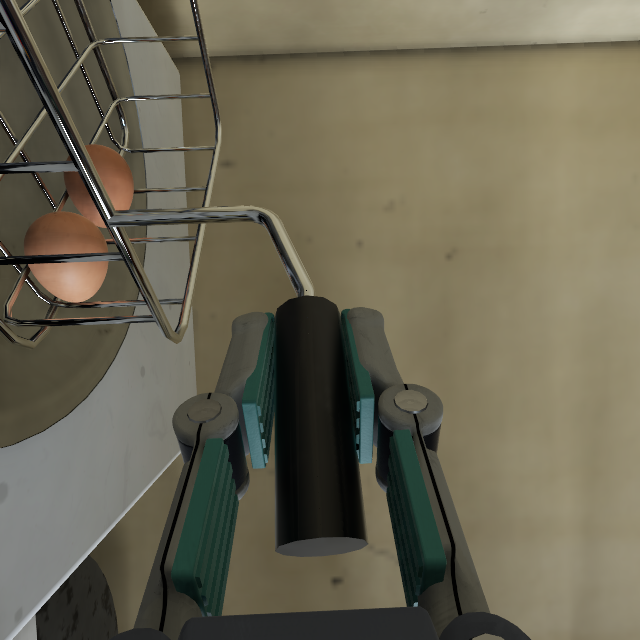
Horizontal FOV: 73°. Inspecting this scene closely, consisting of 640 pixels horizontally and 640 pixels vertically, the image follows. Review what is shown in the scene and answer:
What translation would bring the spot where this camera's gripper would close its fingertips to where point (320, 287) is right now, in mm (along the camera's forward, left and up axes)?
(775, -4, 83)

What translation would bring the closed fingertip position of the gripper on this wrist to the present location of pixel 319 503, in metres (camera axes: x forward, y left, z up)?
(-0.038, -0.003, -0.027)

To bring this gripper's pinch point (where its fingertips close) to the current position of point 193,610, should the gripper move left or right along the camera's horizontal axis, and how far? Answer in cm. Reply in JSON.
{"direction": "left", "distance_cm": 1.8}

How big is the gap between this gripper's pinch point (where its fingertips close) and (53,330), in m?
0.272

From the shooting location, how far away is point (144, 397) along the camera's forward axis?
0.520 m

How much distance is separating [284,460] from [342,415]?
19 mm

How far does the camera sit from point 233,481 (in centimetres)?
10.1

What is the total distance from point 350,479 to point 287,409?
0.079ft

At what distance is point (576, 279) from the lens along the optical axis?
914 mm

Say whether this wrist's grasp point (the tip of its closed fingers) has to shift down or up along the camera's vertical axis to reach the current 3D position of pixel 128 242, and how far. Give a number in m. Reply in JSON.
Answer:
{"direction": "up", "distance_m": 0.048}

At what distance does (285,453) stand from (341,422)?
0.053 feet

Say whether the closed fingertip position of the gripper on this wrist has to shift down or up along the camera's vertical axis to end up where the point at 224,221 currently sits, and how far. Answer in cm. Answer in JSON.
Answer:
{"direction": "up", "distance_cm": 5.5}

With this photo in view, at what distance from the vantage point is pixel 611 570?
0.940 metres

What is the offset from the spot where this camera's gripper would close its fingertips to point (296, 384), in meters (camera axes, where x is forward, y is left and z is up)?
(-0.018, 0.003, -0.003)

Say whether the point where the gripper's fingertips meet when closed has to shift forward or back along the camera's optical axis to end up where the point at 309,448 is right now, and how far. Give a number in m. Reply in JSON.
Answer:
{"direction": "back", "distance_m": 0.030}

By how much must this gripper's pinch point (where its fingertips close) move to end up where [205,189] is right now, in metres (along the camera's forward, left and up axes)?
(0.216, 0.089, 0.120)

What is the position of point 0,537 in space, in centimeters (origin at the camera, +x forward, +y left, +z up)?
(28.1, 20.6, -14.0)

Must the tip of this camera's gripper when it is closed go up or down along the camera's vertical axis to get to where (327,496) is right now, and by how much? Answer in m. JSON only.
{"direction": "down", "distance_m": 0.026}

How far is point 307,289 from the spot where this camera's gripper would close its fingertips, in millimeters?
28

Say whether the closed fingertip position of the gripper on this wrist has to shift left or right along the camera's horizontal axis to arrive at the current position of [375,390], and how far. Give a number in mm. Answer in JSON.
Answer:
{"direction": "right", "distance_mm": 18}
